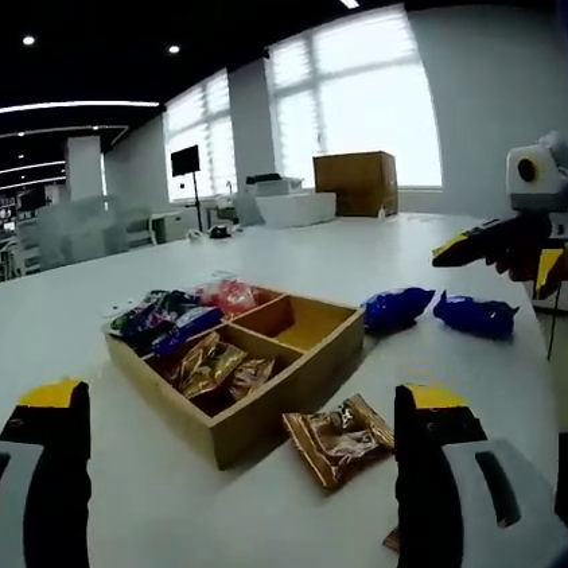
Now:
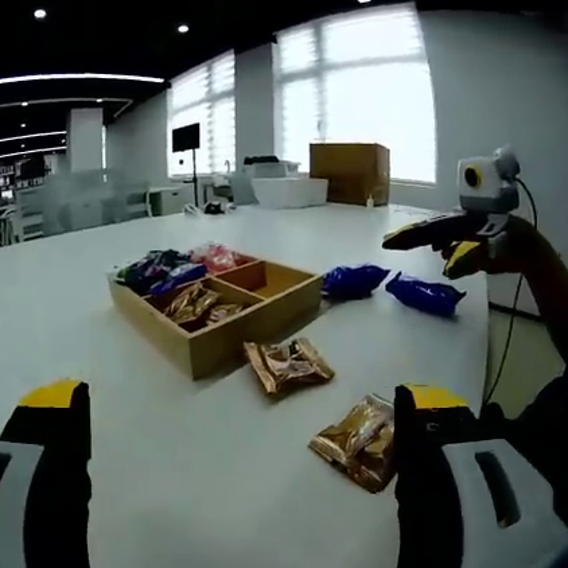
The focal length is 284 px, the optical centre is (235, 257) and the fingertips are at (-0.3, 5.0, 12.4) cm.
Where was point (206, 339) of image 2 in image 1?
[233, 421]
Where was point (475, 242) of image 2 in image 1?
[557, 250]
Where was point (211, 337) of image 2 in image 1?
[240, 417]
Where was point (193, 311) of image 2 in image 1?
[211, 375]
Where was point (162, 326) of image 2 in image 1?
[173, 404]
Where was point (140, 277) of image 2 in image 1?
[140, 329]
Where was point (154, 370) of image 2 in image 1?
[165, 455]
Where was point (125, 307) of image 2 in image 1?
[124, 366]
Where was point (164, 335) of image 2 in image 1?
[176, 412]
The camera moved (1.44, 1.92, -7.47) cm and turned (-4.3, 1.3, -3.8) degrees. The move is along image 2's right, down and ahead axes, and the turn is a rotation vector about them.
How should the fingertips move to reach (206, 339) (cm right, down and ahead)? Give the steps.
Match in image 1: (233, 421)
Lens distortion: too large to triangulate
Depth by eye ≈ 23.6 cm
Right of the camera ≈ -2.5 cm
Down from the camera ≈ 7.1 cm
Offset = (right, down, depth) - fingertips = (-2.5, 7.1, 23.6) - (-0.3, 5.0, 12.4) = (-2.2, 2.1, 11.2) cm
Would closing now pinch that exact spot? no
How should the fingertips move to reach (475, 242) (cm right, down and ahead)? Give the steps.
Match in image 1: (557, 250)
Lens distortion: too large to triangulate
Depth by eye ≈ 20.2 cm
Right of the camera ≈ 23.4 cm
Down from the camera ≈ -1.4 cm
Offset = (right, down, depth) - fingertips = (23.4, -1.4, 20.2) - (-0.3, 5.0, 12.4) = (23.7, -6.4, 7.8) cm
Would closing now pinch that exact spot? no
